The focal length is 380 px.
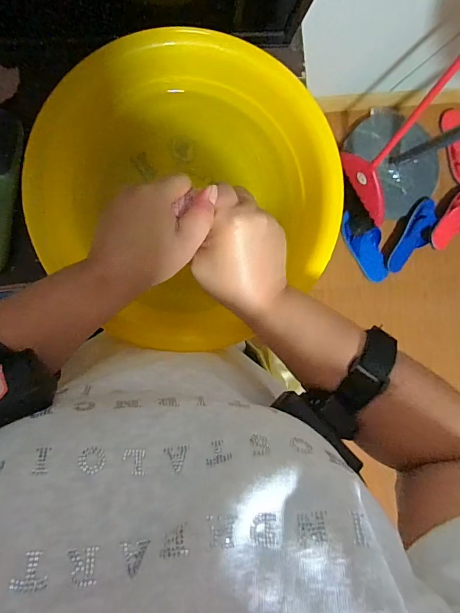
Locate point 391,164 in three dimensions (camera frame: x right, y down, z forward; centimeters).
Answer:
(52.1, -47.5, 128.2)

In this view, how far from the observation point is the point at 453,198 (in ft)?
4.322

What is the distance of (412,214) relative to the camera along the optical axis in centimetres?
130.4

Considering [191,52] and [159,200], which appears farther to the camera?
[191,52]

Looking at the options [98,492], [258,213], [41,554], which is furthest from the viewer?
[258,213]

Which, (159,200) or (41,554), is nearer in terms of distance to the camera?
(41,554)

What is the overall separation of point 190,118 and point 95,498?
0.365 m

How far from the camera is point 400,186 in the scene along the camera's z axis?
1.307 m

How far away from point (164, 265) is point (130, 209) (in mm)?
44

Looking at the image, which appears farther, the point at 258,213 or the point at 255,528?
the point at 258,213

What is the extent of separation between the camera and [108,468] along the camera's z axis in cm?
18.4

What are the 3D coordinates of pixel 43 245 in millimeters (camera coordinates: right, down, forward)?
(-167, -56, 321)

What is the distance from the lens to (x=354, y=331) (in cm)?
29.6

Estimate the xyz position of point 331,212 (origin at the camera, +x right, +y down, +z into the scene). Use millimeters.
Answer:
(92, -90, 362)

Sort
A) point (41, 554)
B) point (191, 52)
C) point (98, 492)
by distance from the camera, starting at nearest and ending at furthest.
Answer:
point (41, 554), point (98, 492), point (191, 52)

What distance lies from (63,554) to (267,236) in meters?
0.226

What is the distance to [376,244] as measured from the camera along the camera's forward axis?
1.304 metres

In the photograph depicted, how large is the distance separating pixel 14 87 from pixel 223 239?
0.322 metres

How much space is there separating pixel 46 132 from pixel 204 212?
176 mm

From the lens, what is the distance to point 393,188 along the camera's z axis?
4.252 ft

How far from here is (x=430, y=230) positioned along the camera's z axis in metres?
1.324

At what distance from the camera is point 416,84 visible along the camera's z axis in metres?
1.129

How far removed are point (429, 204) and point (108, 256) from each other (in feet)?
4.322
